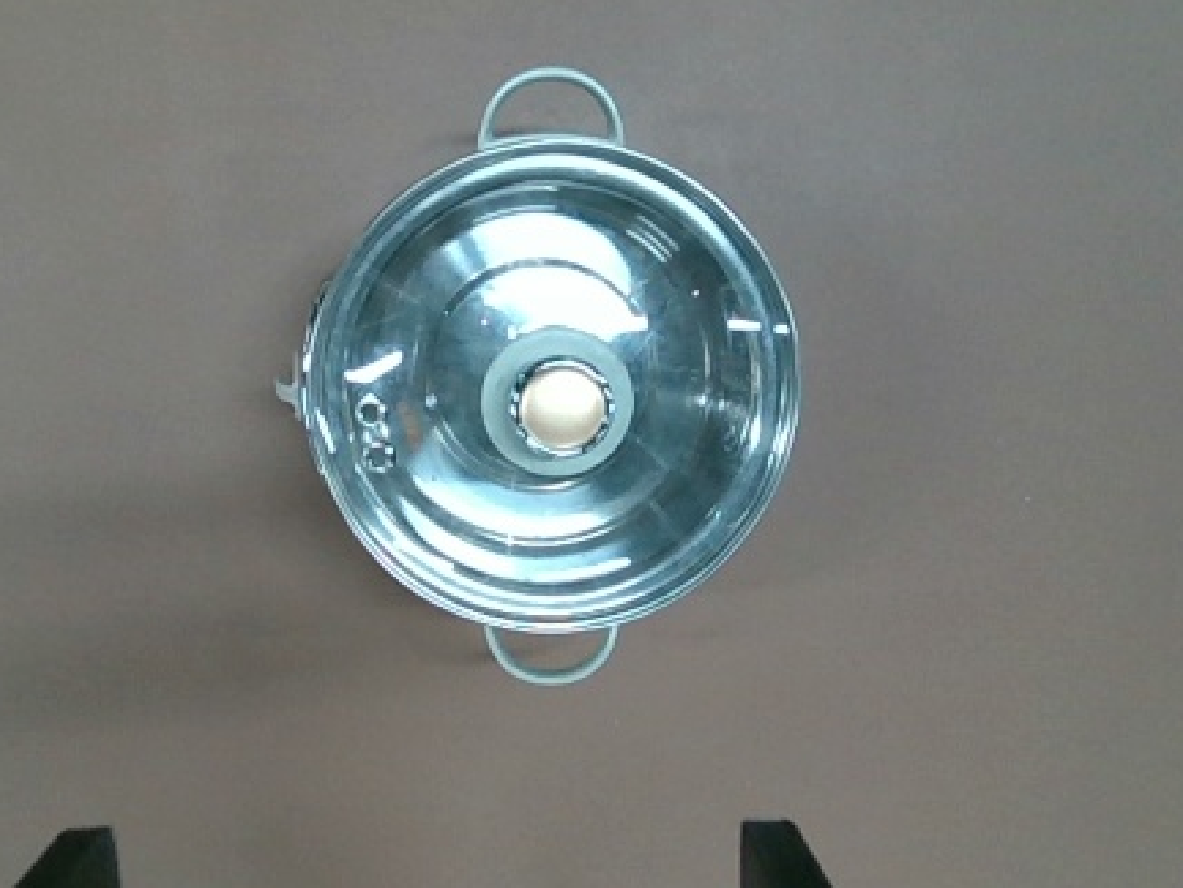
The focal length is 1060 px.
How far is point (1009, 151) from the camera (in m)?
0.629
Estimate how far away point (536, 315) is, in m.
0.606
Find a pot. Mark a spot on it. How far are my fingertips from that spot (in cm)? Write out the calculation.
Where the fingertips would meet: pixel (431, 842), depth ~ 16.4 cm
Pot: pixel (539, 392), depth ~ 46.3 cm
Ahead = object depth - fingertip depth = 46.3 - 16.4 = 29.9 cm
Right of the fingertips ~ 2.7 cm
Down from the fingertips ~ -8.8 cm
Straight-line distance = sqrt(ahead**2 + right**2 + down**2) = sqrt(29.9**2 + 2.7**2 + (-8.8)**2) = 31.3 cm
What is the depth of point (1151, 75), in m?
0.623
